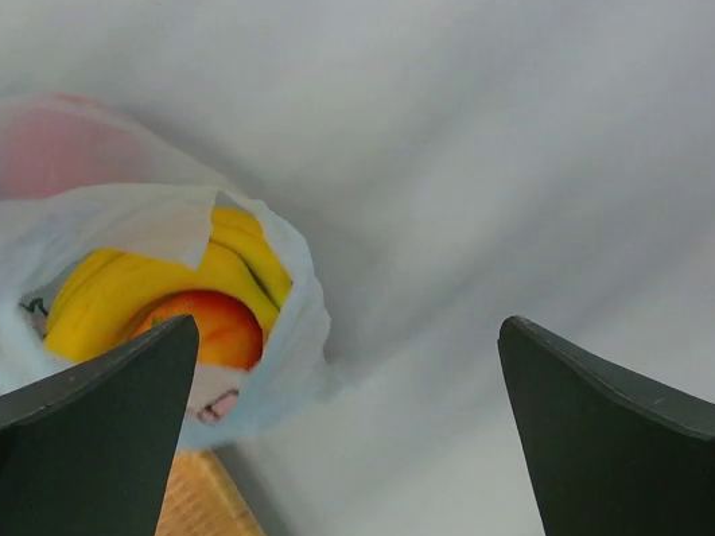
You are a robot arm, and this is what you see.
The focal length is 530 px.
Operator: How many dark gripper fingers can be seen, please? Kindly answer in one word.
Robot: Two
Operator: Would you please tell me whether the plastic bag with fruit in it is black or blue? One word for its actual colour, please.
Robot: White
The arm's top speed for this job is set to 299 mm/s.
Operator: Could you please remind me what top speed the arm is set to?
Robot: 299 mm/s
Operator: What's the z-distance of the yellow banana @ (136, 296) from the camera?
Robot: 258 mm
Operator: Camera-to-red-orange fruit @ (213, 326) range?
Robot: 263 mm
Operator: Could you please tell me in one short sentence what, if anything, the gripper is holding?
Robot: The gripper isn't holding anything.
